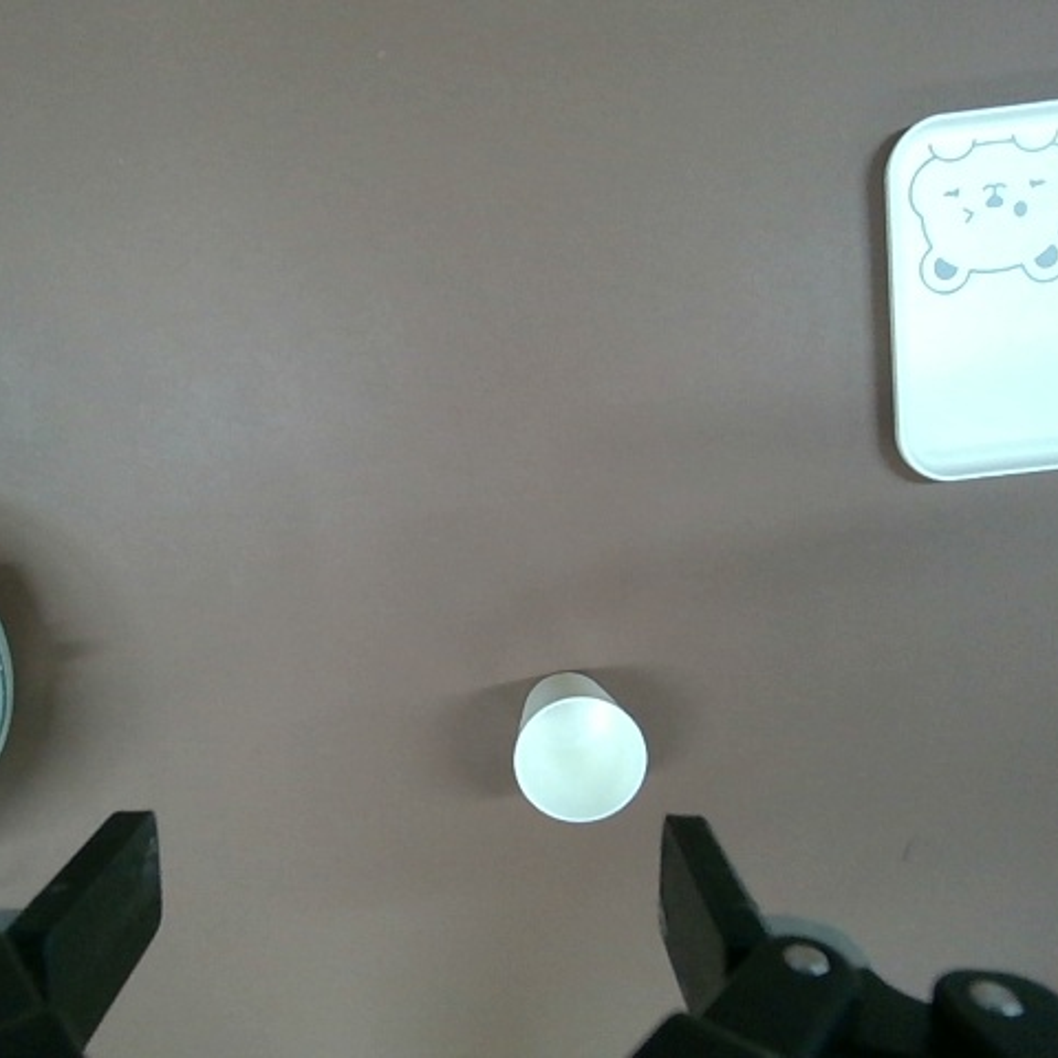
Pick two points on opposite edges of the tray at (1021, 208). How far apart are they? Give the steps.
Physical size ≈ 22.2 cm
Opposite edges: (1021, 107), (1036, 470)
Apparent size = sqrt((1036 - 1021)^2 + (470 - 107)^2) = 363 px
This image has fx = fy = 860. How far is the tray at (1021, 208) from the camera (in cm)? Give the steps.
Distance from the camera = focal length * physical size / apparent size = 860 * 22.2 / 363 = 52.6 cm
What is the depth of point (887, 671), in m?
0.57
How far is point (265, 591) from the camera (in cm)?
57.2
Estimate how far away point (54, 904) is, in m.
0.12
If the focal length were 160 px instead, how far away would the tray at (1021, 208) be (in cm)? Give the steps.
Distance from the camera = focal length * physical size / apparent size = 160 * 22.2 / 363 = 9.8 cm
